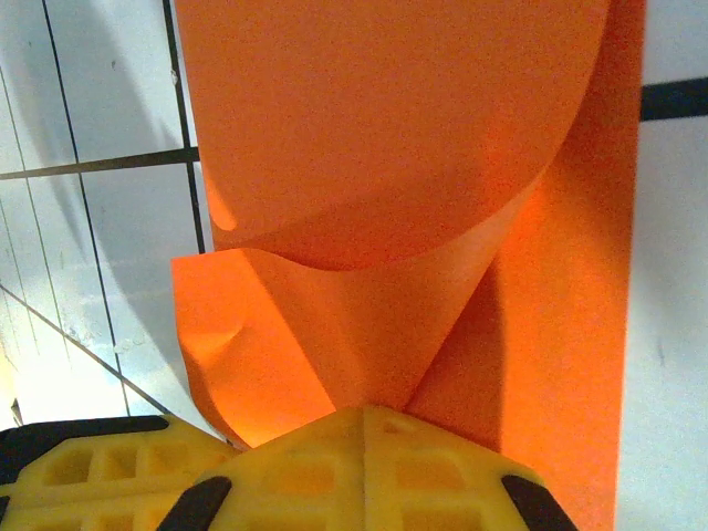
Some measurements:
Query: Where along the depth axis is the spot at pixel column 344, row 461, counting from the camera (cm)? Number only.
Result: 6.8
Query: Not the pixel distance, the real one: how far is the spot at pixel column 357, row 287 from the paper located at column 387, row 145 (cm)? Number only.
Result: 2.5
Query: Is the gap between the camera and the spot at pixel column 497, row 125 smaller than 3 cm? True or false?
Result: False
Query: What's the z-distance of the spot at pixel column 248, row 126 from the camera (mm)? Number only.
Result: 98
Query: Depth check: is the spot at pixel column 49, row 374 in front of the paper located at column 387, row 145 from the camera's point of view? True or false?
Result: False
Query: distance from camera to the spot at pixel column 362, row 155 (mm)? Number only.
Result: 78
